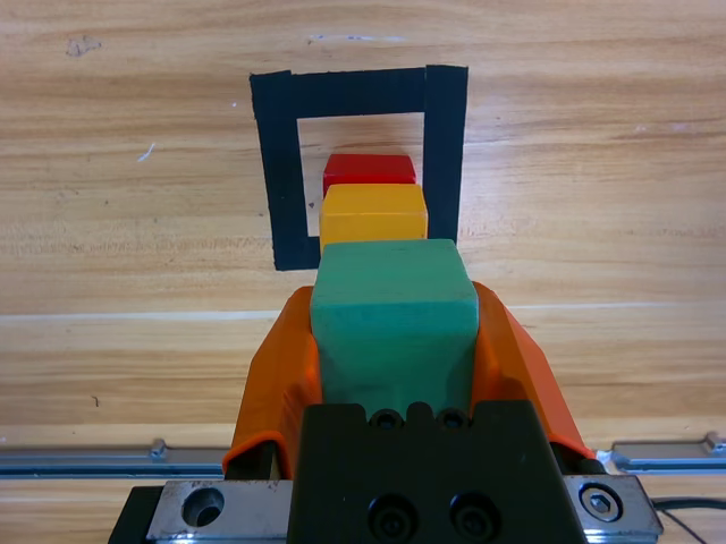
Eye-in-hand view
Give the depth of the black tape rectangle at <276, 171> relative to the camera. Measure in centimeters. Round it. Looks like 23 cm.
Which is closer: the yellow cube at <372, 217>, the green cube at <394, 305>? It looks like the green cube is nearer.
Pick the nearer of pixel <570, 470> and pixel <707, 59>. Should be pixel <570, 470>.
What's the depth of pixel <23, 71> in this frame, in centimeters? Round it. Roughly 21 cm.
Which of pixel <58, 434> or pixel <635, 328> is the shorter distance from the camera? Pixel <635, 328> is closest.
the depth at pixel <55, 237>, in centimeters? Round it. Approximately 25 cm.
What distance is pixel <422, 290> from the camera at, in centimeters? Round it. Depth: 11 cm.
